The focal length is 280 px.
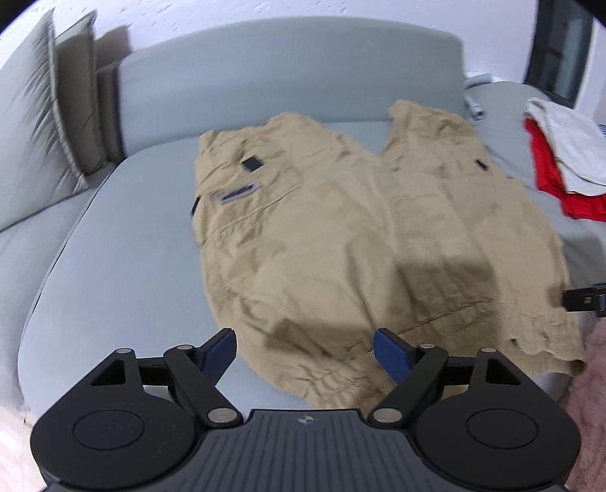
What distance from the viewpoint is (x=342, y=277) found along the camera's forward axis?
0.806 feet

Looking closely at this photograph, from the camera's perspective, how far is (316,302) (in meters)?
0.233

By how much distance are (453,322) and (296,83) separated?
546mm

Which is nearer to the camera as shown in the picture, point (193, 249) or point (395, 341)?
point (395, 341)

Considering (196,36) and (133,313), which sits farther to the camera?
(196,36)

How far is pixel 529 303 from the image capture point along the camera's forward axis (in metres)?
0.209

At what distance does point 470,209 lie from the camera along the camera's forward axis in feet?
1.041

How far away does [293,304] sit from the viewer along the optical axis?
0.770 feet

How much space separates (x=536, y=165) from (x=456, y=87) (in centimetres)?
28.5

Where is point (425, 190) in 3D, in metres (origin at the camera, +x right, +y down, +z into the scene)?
(0.133, -0.078, 0.289)

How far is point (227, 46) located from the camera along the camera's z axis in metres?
0.453

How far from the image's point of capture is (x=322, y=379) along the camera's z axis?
7.35 inches

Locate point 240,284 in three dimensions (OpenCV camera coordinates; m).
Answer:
(-0.065, 0.024, 0.262)

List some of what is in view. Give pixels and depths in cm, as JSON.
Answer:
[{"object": "grey sofa", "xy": [114, 265], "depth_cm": 31.3}]

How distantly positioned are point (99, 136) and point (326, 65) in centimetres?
57.0

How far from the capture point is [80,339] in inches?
9.47

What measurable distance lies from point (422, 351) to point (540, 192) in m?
0.476

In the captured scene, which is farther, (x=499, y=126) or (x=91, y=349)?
(x=499, y=126)
